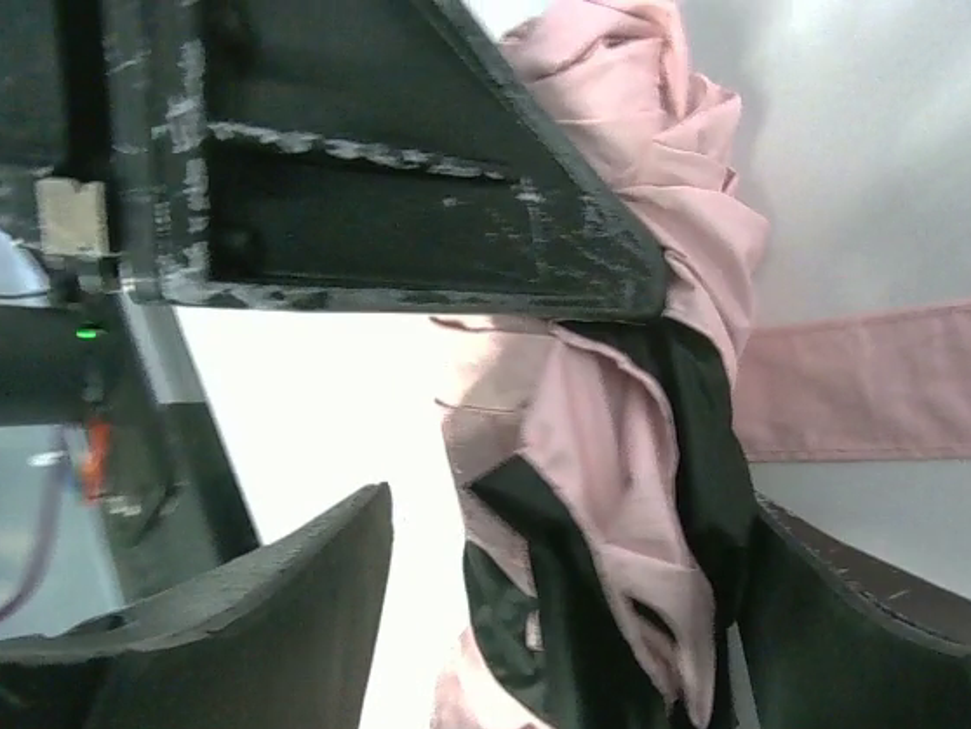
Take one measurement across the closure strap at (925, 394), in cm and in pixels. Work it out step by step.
Real size ≈ 2.9 cm
Edge pixels: (924, 308), (927, 458)
Size in the image = √((927 − 924)² + (458 − 308)²) = 150 px
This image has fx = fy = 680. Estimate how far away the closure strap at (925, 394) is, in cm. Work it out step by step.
Distance from the camera = focal length × real size ÷ size in the image = 680 × 2.9 ÷ 150 = 13.1 cm
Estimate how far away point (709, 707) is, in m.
0.122
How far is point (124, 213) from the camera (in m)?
0.092
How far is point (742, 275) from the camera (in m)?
0.132
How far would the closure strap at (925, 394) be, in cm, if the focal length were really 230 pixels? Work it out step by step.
Distance from the camera = focal length × real size ÷ size in the image = 230 × 2.9 ÷ 150 = 4.4 cm
